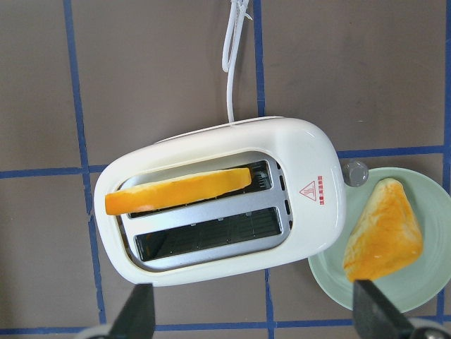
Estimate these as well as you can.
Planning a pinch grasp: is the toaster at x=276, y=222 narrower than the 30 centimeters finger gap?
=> Yes.
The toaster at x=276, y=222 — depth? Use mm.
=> Depth: 302 millimeters.
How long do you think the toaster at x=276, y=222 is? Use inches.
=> About 8.7 inches.
